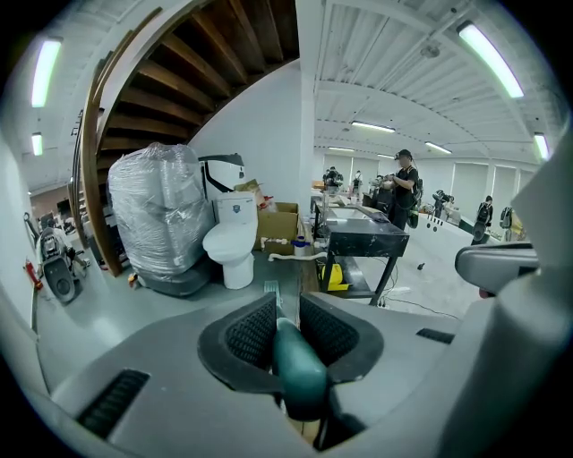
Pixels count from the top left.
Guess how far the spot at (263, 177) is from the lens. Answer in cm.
186.4 centimeters
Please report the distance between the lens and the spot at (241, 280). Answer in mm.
1086 millimeters
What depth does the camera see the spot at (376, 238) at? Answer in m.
0.733 meters
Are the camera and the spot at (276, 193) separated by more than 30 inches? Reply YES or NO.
YES
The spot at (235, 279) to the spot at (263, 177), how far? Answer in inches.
56.0 inches
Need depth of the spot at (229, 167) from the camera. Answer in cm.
138.9 centimeters
